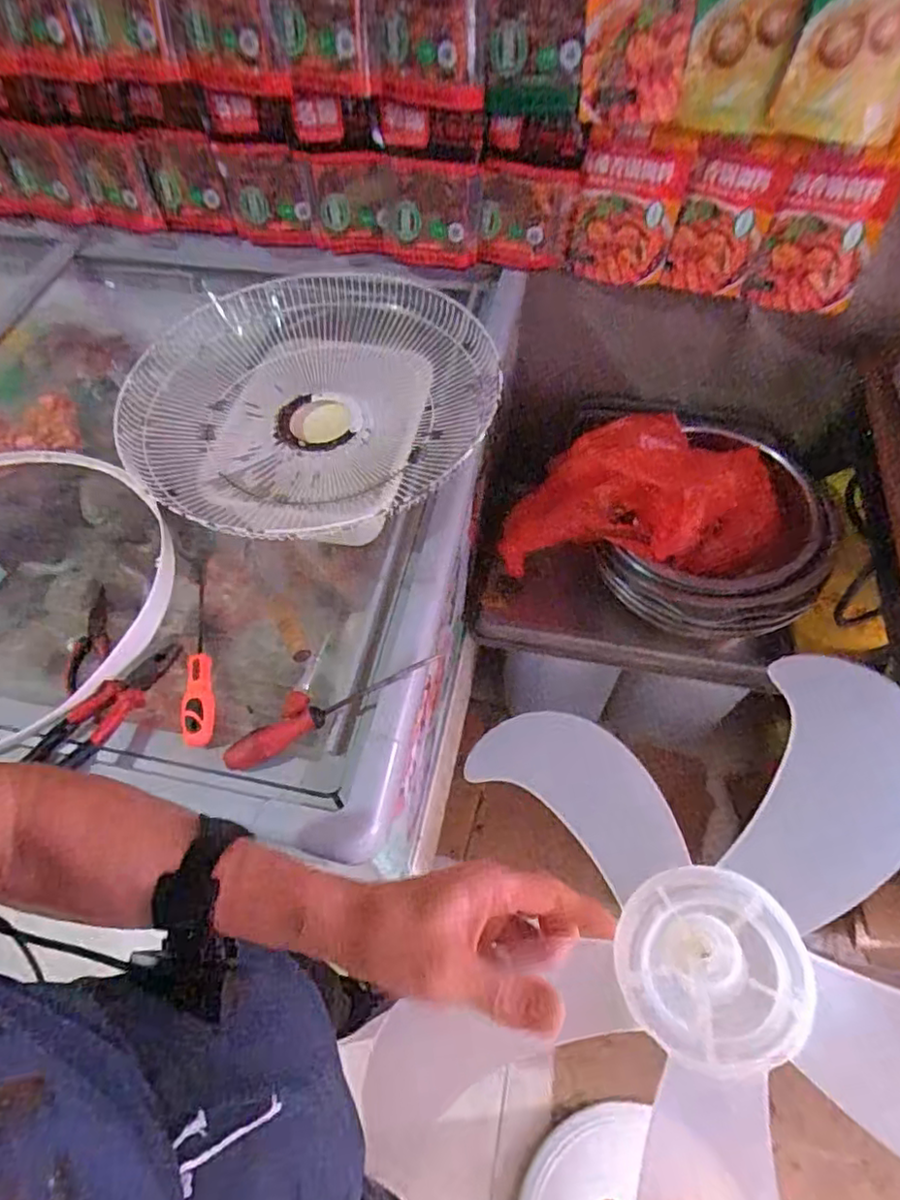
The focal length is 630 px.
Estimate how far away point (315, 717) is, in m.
0.66
